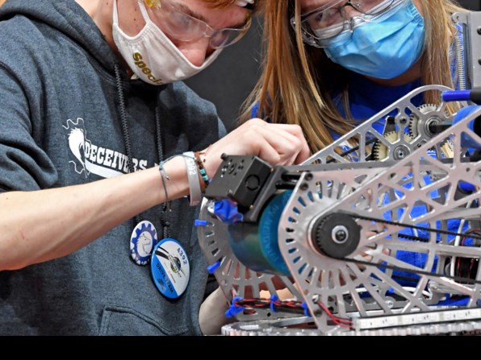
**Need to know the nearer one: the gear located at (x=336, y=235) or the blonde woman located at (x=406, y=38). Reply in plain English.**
Between the blonde woman located at (x=406, y=38) and the gear located at (x=336, y=235), the nearer to the camera turns out to be the gear.

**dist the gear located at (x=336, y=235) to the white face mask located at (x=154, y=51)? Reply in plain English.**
From the gear located at (x=336, y=235) to the white face mask located at (x=154, y=51) it is 1.8 ft.

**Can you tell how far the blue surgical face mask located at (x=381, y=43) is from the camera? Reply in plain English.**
Seen from the camera, the blue surgical face mask located at (x=381, y=43) lies at a depth of 5.6 ft.

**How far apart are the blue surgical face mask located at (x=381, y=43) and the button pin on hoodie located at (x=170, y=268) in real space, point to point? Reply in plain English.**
Between the blue surgical face mask located at (x=381, y=43) and the button pin on hoodie located at (x=170, y=268), the distance is 1.3 ft.

